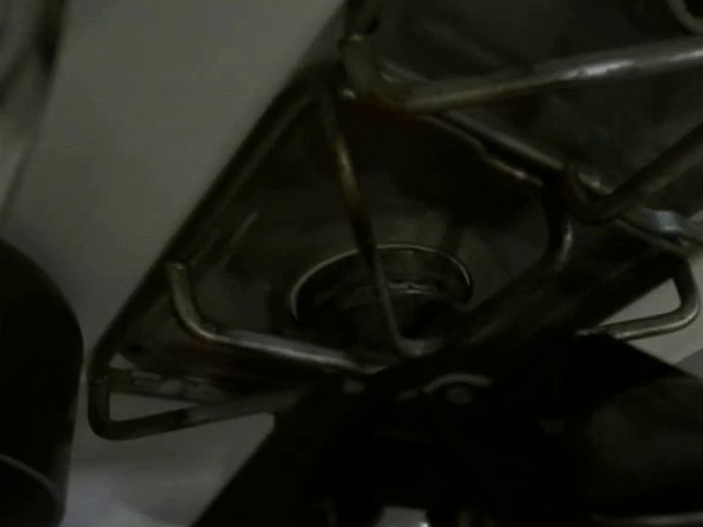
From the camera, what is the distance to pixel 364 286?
12.60 inches

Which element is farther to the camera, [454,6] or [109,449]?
[109,449]

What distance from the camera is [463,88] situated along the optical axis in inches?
7.50

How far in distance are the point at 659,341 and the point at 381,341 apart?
0.512 feet

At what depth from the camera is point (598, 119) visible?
24.1cm

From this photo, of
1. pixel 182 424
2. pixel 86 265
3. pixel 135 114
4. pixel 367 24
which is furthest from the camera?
pixel 182 424

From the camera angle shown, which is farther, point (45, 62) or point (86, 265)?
point (86, 265)

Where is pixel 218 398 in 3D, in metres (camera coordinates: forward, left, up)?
(0.378, 0.068, -0.071)

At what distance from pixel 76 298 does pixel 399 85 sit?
179 mm

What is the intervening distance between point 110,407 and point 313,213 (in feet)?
0.523

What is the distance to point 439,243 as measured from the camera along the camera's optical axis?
30.6 centimetres

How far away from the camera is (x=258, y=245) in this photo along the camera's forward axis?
296 millimetres

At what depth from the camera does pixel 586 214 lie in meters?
0.252

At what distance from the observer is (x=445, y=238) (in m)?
0.304

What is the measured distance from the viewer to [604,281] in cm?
34.5

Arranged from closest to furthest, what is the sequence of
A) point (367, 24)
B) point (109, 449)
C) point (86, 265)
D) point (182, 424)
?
point (367, 24), point (86, 265), point (182, 424), point (109, 449)

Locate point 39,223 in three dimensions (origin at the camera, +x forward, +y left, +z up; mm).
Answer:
(267, 109, 14)

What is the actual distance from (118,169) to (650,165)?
176mm

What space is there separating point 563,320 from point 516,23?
17.7 cm

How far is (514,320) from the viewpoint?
29.9 centimetres

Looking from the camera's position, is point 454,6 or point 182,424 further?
point 182,424

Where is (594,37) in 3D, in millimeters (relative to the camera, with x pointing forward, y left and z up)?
(238, -83, 78)

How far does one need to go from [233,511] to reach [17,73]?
0.165 metres
